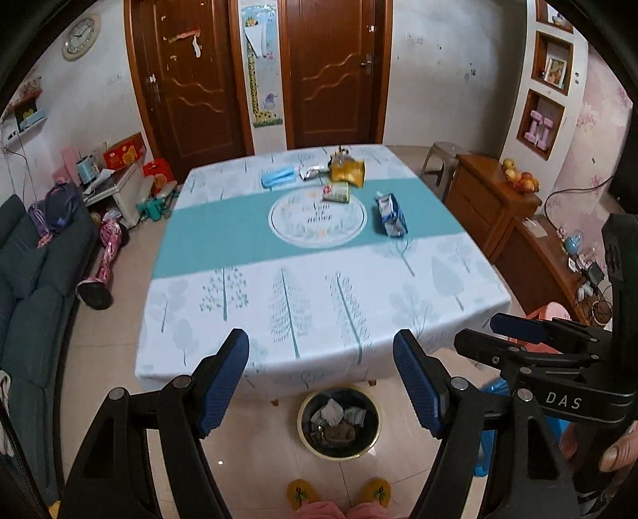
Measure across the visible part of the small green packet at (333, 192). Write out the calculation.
Real size ≈ 6.3 cm
Edges: (322, 191), (350, 194)
Size in pixels = √((350 − 322)² + (194 − 191)²) = 28 px
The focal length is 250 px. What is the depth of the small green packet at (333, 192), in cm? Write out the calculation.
Distance = focal length × real size ÷ size in pixels = 250 × 6.3 ÷ 28 = 56.2 cm
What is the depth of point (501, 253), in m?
1.17
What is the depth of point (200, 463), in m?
0.04
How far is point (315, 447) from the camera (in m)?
0.59
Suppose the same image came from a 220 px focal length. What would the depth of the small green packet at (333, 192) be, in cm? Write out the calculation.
Distance = focal length × real size ÷ size in pixels = 220 × 6.3 ÷ 28 = 49.5 cm
